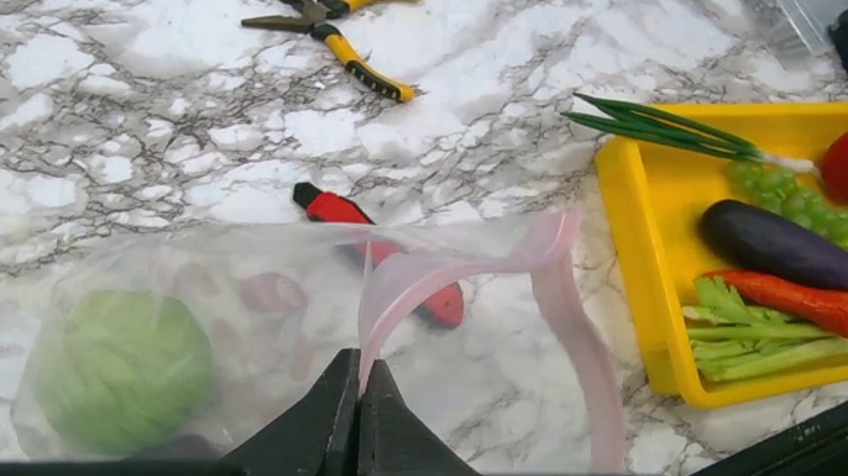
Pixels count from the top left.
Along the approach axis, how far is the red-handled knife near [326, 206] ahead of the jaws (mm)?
247 mm
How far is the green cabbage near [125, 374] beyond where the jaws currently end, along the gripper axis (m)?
0.089 m
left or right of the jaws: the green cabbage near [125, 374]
left
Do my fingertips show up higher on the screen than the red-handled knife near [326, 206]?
no
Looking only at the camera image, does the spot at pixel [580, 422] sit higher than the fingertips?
no
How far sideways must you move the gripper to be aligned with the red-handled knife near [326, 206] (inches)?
left 1.4 in
